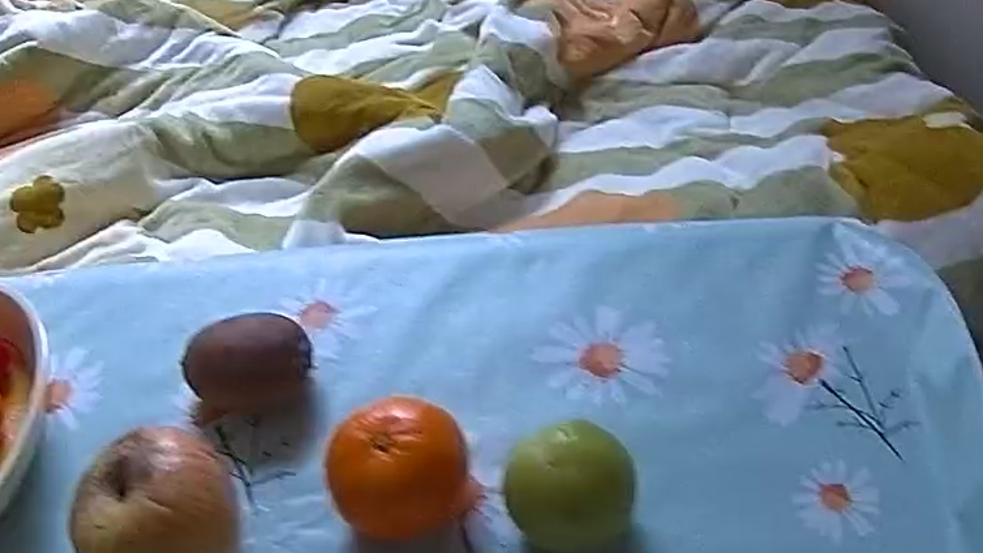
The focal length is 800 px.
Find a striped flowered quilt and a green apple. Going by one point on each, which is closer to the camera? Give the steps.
Striped flowered quilt: at (343, 112), depth ≈ 78.4 cm
Green apple: at (571, 487), depth ≈ 28.8 cm
Comparison: 28.8 < 78.4
Answer: green apple
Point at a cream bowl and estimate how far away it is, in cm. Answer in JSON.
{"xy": [24, 432], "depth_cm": 31.3}
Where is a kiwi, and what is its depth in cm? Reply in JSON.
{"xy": [248, 356], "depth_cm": 34.6}
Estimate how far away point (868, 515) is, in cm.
32.3
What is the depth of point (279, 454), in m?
0.349
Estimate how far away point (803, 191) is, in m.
0.662
